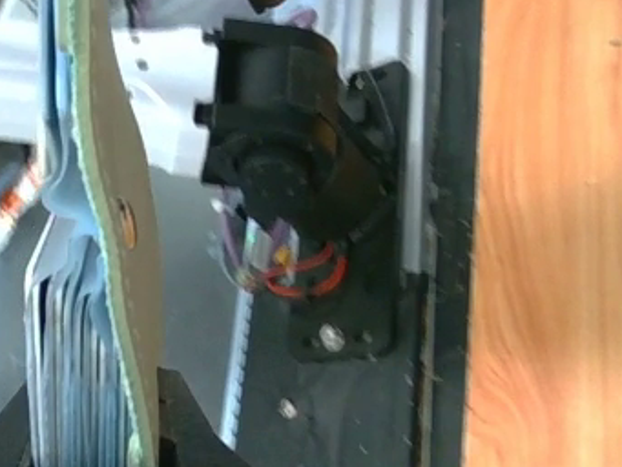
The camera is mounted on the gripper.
(1) Looking at this photo, is point (515, 181) or point (362, 24) farther from where the picture was taken?
Solution: point (362, 24)
(2) Which sits further from the lens, point (258, 312) or point (604, 435)?
Solution: point (258, 312)
(3) Which has the lower depth value, point (13, 227) or point (389, 373)?
Solution: point (389, 373)
(4) Q: distance between point (389, 373) and point (515, 181)?
Solution: approximately 0.125 m
(5) depth from camera for point (290, 444)
Solution: approximately 0.465 m
(6) I need the actual distance from point (13, 227) to point (258, 312), not the on-screen one.
Solution: approximately 0.330 m
(7) What is the distance between point (604, 435) and point (290, 444), measured point to point?
Solution: approximately 0.167 m
